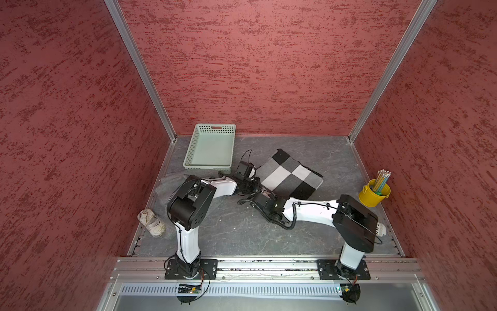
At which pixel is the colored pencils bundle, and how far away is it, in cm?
(382, 176), 84.8 cm
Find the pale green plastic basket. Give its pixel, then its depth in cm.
(210, 146), 119.6 cm
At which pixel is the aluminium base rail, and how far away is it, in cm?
(123, 269), 76.8 cm
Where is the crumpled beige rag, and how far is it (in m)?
(153, 223), 0.838 m
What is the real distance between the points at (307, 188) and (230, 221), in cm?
43.9
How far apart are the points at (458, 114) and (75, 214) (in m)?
1.28
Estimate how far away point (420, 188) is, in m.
0.76
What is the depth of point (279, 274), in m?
0.75
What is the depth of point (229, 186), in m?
0.68
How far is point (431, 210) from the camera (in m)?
0.71
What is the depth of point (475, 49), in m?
0.58
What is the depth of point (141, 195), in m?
0.94
